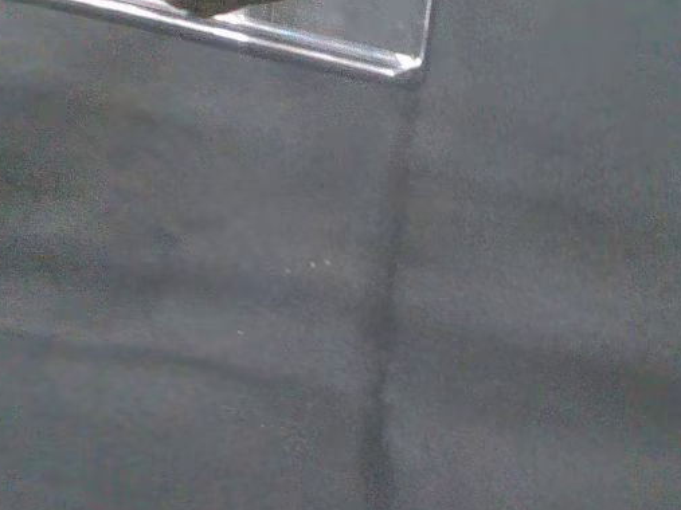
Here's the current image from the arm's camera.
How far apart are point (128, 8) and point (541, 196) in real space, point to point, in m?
0.208 m

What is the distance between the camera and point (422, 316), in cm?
32.3 cm

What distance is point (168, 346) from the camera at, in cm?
30.0 cm

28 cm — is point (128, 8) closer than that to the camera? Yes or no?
no

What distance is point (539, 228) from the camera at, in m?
0.355 m

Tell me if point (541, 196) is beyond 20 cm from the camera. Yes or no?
yes

